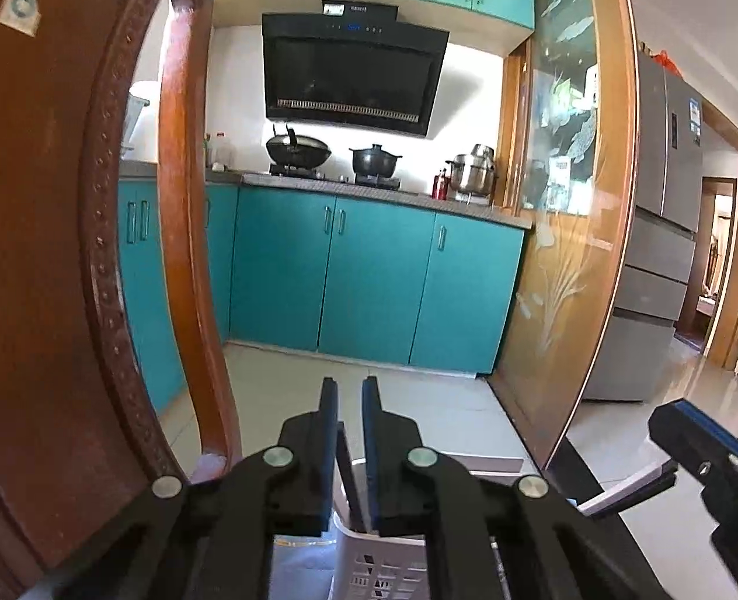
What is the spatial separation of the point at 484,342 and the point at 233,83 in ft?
6.454

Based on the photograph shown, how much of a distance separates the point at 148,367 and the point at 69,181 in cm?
93.5

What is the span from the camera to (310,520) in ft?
0.210

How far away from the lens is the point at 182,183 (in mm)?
227

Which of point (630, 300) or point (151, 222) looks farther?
point (630, 300)

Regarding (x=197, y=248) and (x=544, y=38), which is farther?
(x=544, y=38)

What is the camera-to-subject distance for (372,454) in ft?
0.267

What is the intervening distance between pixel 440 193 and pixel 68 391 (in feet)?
6.316

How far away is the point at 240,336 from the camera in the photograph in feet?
5.251

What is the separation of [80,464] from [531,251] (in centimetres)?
163.4

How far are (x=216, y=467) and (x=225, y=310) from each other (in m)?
1.317

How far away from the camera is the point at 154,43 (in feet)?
3.674

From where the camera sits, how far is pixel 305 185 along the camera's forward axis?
4.643 ft

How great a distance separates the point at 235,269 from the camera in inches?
59.46

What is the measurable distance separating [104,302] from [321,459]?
5.60 inches

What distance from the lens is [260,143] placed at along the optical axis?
1.814 metres

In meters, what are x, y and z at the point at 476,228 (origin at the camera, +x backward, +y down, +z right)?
(-1.475, -0.306, 0.461)

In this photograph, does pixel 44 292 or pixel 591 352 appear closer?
pixel 44 292

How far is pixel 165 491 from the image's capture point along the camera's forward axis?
0.062 metres

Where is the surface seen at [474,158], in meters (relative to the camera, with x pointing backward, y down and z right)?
(-1.721, -0.737, 0.561)

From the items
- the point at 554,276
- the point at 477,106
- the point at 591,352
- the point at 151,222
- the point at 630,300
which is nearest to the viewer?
the point at 151,222

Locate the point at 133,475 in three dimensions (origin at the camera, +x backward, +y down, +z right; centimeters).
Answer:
(-15.5, 10.2, -13.3)

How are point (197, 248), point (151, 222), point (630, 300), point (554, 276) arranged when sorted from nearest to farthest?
1. point (197, 248)
2. point (151, 222)
3. point (554, 276)
4. point (630, 300)
